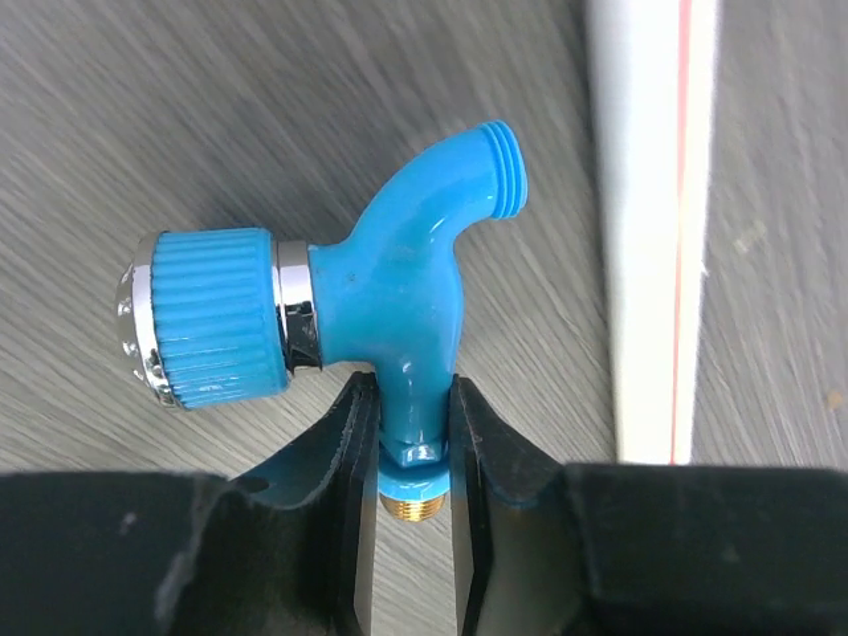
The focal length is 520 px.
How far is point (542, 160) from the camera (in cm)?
14.1
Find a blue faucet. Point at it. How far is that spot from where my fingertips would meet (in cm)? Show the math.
Where the fingertips would meet: pixel (413, 384), depth ≈ 14.9 cm
Blue faucet: pixel (375, 298), depth ≈ 10.7 cm
Forward = object depth − fingertip depth = 10.7 − 14.9 = -4.2 cm
Right of the fingertips ≈ -0.7 cm
Down from the fingertips ≈ -2.3 cm
Straight-line distance = √(forward² + right² + down²) = √((-4.2)² + (-0.7)² + (-2.3)²) = 4.8 cm
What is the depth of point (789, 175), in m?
0.162
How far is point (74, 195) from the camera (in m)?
0.120
